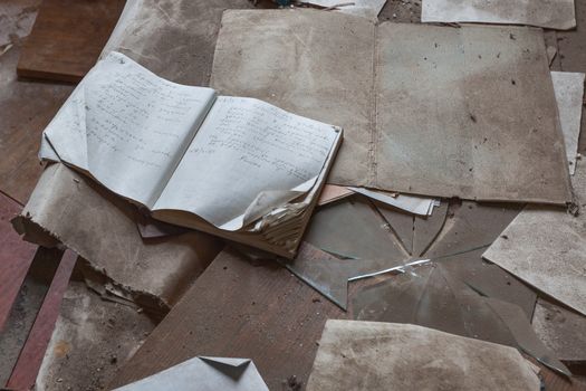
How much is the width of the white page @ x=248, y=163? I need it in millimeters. I'd say 138 mm.
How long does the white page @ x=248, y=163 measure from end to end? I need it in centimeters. 22.1 cm end to end.
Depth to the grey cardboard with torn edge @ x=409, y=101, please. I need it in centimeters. It's roughly 107.3 cm from the lens.
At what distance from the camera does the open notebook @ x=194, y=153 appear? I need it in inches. It's roughly 39.9 in from the lens.
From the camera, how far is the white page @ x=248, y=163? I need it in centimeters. The camera is 99.4 cm from the white page @ x=248, y=163.
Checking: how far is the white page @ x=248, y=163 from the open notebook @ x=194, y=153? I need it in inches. Around 2.6 in.
